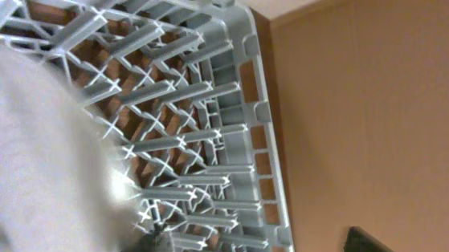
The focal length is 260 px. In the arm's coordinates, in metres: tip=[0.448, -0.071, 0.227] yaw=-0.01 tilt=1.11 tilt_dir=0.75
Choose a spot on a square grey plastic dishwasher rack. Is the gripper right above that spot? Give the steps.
Square grey plastic dishwasher rack: pixel (156, 54)
Where the gripper would land: (36, 218)
Gap right in the picture ≈ 0.088 m
Gap up in the picture ≈ 0.198 m
Picture right, in the arm's axes = (cos(yaw), sin(yaw)) = (cos(-0.01), sin(-0.01)) = (1.000, -0.010)
Picture up, in the arm's axes = (-sin(yaw), cos(yaw)) = (0.010, 1.000)
Move = gap right × picture right + gap up × picture up = 0.088 × (1.000, -0.010) + 0.198 × (0.010, 1.000) = (0.090, 0.197) m
Goal = tip + move = (0.448, -0.071) + (0.090, 0.197) = (0.538, 0.126) m
Length of the move = √(0.090² + 0.197²) = 0.217 m
Lined up (within 0.02 m)? 0.217 ≥ 0.02, so no
